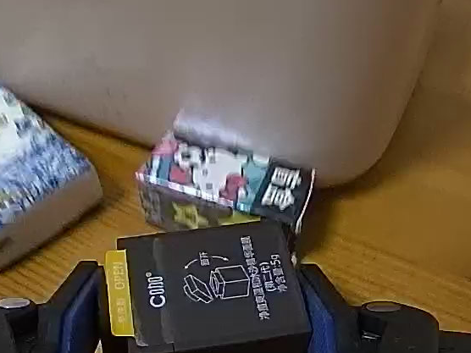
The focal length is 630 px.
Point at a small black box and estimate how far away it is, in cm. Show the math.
Location: (219, 313)
Edge pixels: (131, 328), (306, 305)
Span in pixels = √((306 - 131)² + (328 - 305)²) = 177 px
Physical span ≈ 3.3 cm
Depth = focal length · physical span / span in pixels = 630 · 3.3 / 177 = 11.7 cm
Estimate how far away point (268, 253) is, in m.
0.124
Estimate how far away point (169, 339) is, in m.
0.110
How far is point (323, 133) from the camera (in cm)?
18.7
